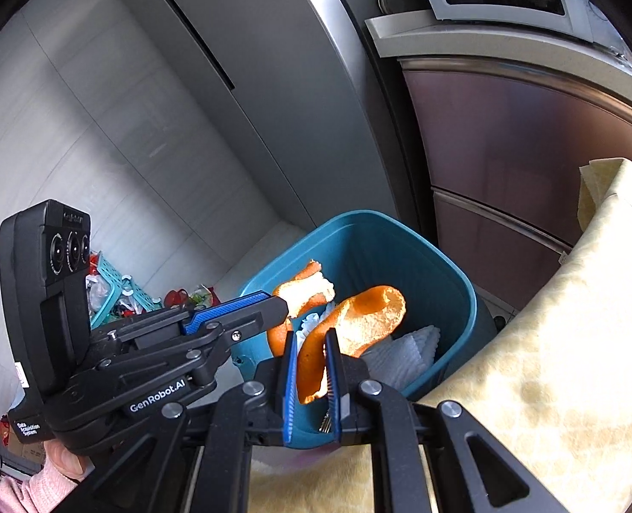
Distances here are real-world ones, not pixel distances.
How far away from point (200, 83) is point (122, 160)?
0.489m

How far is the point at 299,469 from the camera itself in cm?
11.0

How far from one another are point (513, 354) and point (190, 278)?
1.448 m

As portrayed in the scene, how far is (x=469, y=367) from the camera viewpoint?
10.1 centimetres

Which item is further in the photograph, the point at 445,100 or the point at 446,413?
the point at 445,100

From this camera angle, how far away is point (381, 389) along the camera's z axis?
0.240 ft

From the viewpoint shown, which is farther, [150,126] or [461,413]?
[150,126]

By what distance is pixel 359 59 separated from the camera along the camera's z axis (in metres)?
0.376

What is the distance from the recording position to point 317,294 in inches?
6.63

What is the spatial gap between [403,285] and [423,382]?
14.1 cm

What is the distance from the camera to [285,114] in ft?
2.032

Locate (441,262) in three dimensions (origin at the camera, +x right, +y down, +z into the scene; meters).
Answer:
(0.101, 0.004, 0.194)

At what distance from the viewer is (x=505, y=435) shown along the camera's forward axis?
0.067 m

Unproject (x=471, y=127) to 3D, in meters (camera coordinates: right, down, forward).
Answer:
(0.280, -0.238, 0.371)

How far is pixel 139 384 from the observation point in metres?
0.071

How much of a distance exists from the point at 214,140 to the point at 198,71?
43.6 cm

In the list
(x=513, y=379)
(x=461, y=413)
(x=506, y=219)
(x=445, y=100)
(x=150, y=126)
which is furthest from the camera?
(x=150, y=126)

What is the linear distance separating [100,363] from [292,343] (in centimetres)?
9.3

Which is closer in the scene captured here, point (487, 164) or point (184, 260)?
point (487, 164)

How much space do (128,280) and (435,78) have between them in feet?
4.573

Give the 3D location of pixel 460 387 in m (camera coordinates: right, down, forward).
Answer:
(0.066, 0.057, 0.094)

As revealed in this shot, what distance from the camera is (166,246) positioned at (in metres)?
1.168

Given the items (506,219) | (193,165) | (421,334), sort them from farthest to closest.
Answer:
1. (193,165)
2. (506,219)
3. (421,334)
